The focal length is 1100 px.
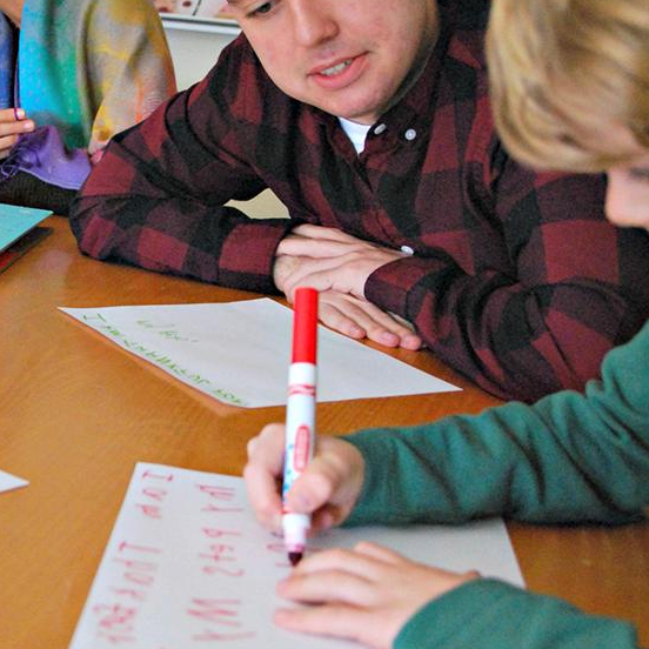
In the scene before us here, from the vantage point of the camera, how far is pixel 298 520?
2.08ft

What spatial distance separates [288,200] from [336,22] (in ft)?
1.06

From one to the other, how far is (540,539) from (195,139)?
0.87 metres

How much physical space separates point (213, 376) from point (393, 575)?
1.30 feet

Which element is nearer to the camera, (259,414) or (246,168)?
(259,414)

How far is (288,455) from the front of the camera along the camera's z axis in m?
0.67

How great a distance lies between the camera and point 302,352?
2.22 feet

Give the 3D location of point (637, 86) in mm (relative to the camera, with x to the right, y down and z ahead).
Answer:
(142, -108, 495)

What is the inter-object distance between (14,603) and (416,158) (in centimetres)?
76

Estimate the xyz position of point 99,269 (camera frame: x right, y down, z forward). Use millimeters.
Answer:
(-272, -66, 1325)

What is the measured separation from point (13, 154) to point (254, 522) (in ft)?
3.71

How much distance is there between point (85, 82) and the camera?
2012mm

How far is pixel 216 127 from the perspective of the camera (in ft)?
4.60

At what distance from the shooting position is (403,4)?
113cm

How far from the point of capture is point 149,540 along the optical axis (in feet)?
2.13

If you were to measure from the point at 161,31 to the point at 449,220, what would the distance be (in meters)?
1.04

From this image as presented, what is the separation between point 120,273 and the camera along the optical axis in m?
1.32

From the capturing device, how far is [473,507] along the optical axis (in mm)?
709

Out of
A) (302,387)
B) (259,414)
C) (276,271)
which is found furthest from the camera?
(276,271)

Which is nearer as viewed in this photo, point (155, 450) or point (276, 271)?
point (155, 450)

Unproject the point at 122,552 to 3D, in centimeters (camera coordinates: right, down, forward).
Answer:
(-11, 13, 63)

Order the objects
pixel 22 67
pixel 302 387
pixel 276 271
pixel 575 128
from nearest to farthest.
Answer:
pixel 575 128 < pixel 302 387 < pixel 276 271 < pixel 22 67

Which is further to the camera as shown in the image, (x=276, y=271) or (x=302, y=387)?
(x=276, y=271)
